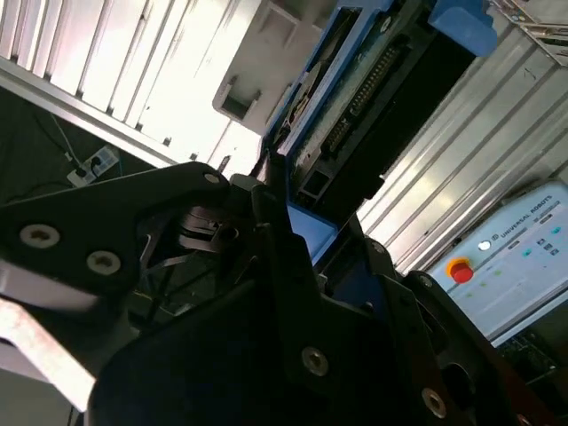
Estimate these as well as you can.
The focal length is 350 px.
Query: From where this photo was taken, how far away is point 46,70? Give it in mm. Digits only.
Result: 432
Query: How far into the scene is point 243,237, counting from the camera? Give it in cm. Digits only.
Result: 11.1
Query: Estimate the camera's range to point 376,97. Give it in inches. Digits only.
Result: 4.5
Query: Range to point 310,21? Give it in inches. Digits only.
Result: 15.4
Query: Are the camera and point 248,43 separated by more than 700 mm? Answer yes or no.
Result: no
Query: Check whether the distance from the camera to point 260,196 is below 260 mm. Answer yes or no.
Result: yes
